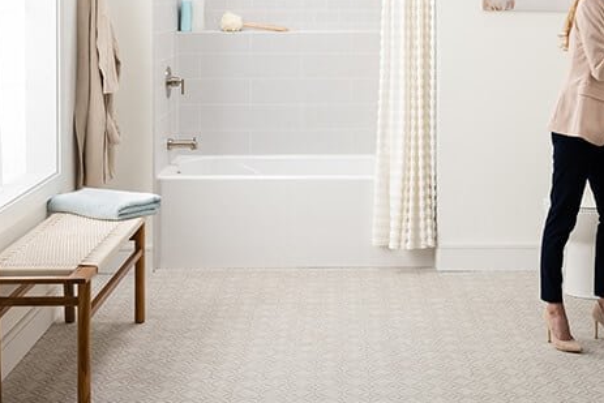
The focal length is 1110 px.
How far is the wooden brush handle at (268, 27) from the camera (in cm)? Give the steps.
Endpoints: (242, 25), (289, 29)
Physical size ≈ 27.2 cm
Apparent size = √((289 - 242)² + (29 - 25)²) = 47 px
Distance from the camera = focal length × physical size / apparent size = 1110 × 27.2 / 47 = 642.4 cm
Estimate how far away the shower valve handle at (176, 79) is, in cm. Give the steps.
Endpoints: (169, 66), (169, 97)
Physical size ≈ 16.4 cm
Apparent size = 97 - 66 = 31 px
Distance from the camera = focal length × physical size / apparent size = 1110 × 16.4 / 31 = 587.2 cm
